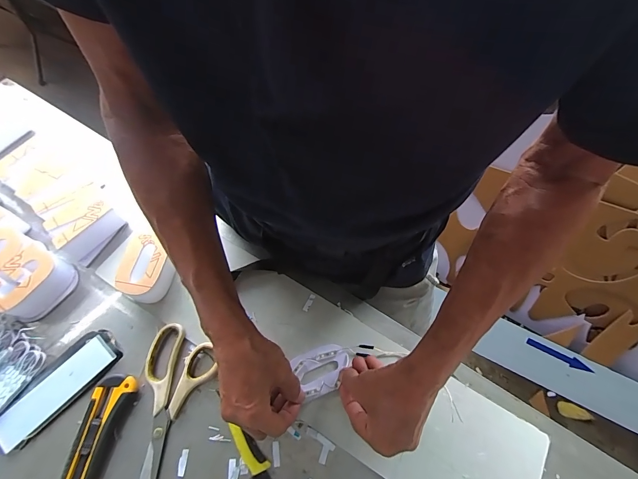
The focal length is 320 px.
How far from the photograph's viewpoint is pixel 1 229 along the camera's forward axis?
439mm

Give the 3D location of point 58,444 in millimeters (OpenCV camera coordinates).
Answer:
(-298, 234, 375)

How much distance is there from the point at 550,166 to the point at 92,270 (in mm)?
565

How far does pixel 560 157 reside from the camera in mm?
274

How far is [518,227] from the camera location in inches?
11.43

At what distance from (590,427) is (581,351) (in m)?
0.240

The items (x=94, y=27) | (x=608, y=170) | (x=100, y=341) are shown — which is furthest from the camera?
(x=100, y=341)

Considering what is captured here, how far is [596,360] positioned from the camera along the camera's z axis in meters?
1.079

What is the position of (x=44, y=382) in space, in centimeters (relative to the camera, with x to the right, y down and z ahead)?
(-32.7, 17.0, 39.0)

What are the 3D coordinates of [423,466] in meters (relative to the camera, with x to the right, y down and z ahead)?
(0.121, 0.261, 0.373)

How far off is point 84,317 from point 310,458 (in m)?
0.338

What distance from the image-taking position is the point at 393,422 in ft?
1.020

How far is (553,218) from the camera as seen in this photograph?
0.276 meters

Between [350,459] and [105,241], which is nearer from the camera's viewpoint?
[350,459]

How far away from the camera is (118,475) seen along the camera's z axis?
0.373m

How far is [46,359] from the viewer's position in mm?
401

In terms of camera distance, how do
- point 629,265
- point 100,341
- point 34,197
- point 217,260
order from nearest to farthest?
point 217,260 < point 100,341 < point 34,197 < point 629,265

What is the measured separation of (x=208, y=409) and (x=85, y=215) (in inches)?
12.08

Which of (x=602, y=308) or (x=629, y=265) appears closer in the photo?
(x=629, y=265)

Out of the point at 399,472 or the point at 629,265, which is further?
the point at 629,265

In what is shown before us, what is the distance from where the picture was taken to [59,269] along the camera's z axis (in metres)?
0.441

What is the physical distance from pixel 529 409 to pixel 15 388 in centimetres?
61.5

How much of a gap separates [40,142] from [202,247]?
419 mm
